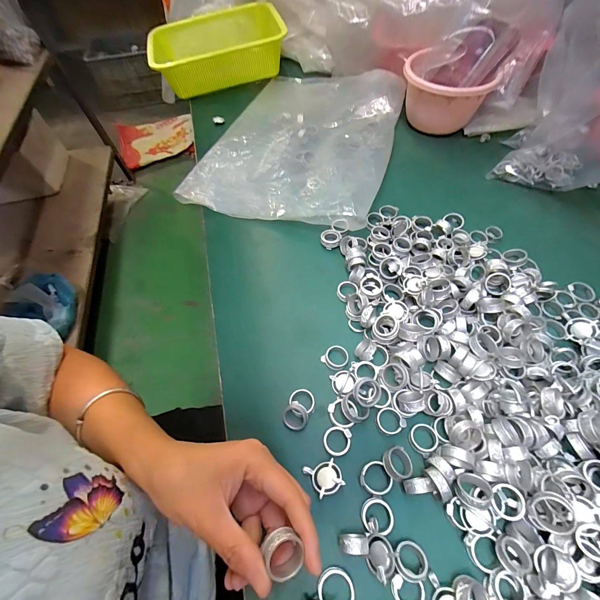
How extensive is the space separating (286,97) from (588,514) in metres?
0.718

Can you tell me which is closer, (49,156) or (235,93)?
(235,93)

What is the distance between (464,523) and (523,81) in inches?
26.25

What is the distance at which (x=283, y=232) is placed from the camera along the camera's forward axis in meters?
0.420

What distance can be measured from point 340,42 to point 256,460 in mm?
669

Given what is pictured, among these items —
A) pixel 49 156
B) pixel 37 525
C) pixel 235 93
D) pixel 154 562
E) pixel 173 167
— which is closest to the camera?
pixel 37 525

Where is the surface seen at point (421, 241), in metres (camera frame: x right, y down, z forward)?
(0.155, -0.075, 0.381)

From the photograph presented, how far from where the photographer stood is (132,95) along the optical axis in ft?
6.339

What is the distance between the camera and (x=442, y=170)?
49.0 centimetres

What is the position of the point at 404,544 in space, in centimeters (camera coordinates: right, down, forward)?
(8.4, 19.6, 23.9)

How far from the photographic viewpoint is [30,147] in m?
1.161

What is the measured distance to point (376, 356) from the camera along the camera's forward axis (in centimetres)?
32.4

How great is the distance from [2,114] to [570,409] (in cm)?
150.9

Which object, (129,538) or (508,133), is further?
(508,133)

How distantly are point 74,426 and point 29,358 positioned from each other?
0.244 ft

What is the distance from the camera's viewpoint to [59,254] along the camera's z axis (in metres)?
1.134

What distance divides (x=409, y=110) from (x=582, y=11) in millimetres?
392

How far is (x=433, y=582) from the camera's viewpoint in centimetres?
22.7

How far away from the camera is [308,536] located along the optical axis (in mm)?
182

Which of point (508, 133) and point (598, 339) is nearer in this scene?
point (598, 339)

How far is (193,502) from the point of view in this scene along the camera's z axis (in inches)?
7.43

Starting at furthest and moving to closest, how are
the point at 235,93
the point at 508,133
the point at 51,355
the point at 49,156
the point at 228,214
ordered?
the point at 49,156
the point at 235,93
the point at 508,133
the point at 228,214
the point at 51,355

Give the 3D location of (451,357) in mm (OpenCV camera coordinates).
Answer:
(156, 59, 307)
